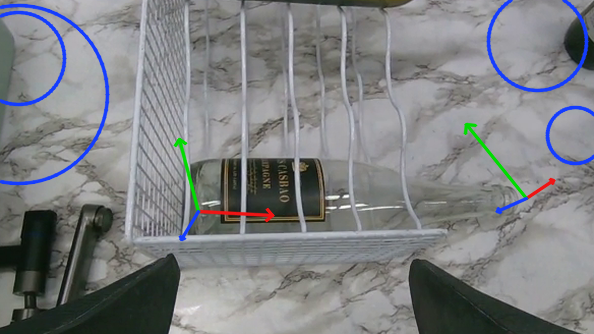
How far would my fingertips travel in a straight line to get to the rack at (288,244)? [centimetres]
Approximately 11.0 cm.

